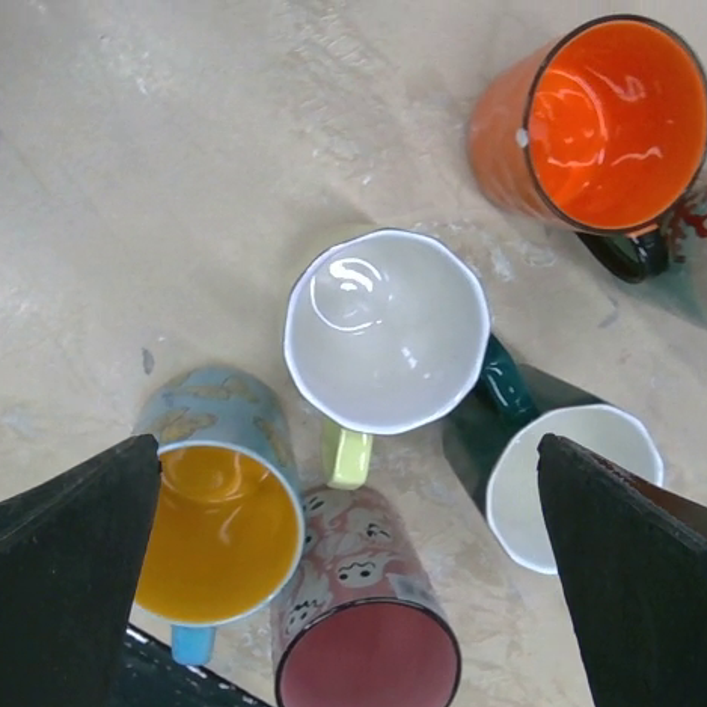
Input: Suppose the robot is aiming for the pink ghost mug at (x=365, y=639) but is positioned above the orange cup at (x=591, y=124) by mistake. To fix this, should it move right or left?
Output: Left
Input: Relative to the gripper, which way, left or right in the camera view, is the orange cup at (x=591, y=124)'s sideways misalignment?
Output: Right
